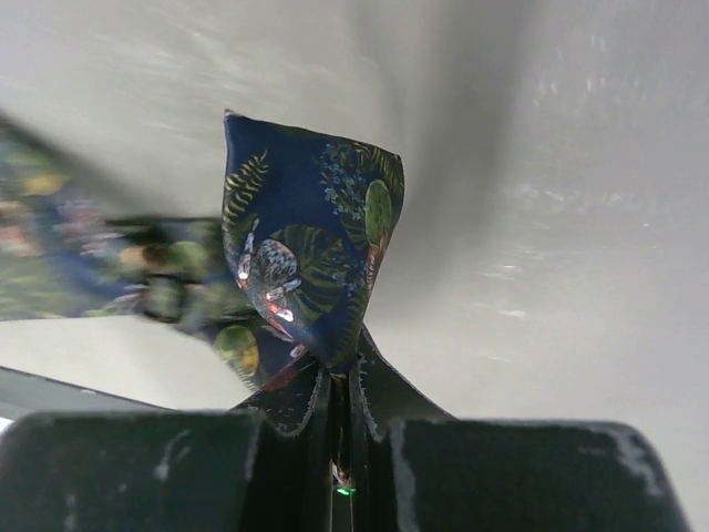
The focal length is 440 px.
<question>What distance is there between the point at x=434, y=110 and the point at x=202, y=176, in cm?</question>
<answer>9.4 centimeters</answer>
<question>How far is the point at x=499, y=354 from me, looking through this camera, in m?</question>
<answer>0.193 meters</answer>
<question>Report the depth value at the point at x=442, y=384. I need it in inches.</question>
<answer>8.7 inches</answer>
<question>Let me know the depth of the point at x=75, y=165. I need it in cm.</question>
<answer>18.3 centimeters</answer>
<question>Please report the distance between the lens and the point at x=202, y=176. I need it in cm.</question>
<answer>16.9 centimeters</answer>
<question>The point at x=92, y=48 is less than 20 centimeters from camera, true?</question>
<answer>yes</answer>
